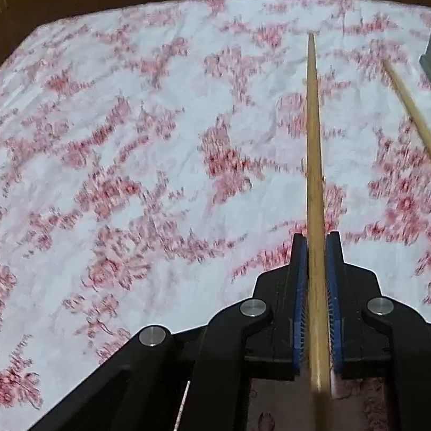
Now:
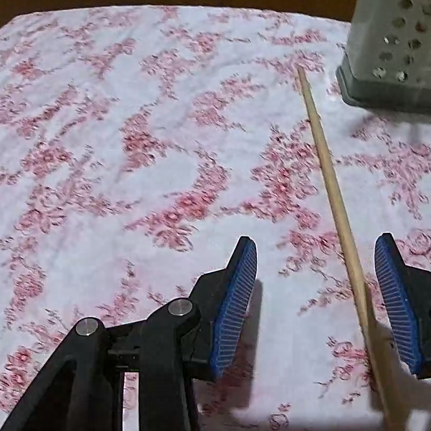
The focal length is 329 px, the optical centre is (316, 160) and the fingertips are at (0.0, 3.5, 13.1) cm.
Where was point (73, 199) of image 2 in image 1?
[156, 241]
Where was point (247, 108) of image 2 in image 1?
[341, 110]
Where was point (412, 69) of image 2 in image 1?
out of view
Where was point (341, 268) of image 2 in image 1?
out of view
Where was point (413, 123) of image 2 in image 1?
out of view
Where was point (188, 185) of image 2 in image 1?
[301, 211]
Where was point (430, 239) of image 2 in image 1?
out of view
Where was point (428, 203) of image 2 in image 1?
out of view
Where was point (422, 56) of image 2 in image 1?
out of view
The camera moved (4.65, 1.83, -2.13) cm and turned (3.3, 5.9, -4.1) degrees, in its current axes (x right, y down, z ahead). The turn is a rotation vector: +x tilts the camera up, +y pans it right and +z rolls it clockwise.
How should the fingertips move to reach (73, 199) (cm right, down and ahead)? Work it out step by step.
Same point in image 1: (156, 241)
Lens distortion: large, but it has little effect on this depth
Corrected for the turn = (156, 241) rotated by (-3.3, -5.9, 4.1) degrees = (102, 253)
Parallax in y = 253 − 199 = 54 px
Pixels from centre = 253 − 160 = 93 px
Depth = (focal length × move down − pixels from centre × move ahead) / parallax = (329 × 1.83 − 93 × (-2.13)) / 54 = (602.07 − (-198.09)) / 54 = 800.16 / 54 = 14.8 cm
Right of the camera ≈ -13.8 cm
Down from the camera ≈ 2.2 cm
From the fingertips = (right, down, depth) − fingertips = (-13.8, 2.2, 14.8) − (0.0, 3.5, 13.1) = (-13.8, -1.3, 1.7) cm
Would closing now pinch that exact spot? no
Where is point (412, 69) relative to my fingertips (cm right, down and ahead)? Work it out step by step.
Same point in image 1: out of view, so can't triangulate
Depth ≈ 23.7 cm
Right of the camera ≈ 7.4 cm
Down from the camera ≈ -7.0 cm
From the fingertips = (right, down, depth) − fingertips = (7.4, -7.0, 23.7) − (0.0, 3.5, 13.1) = (7.4, -10.5, 10.6) cm
Would closing now pinch that exact spot? no
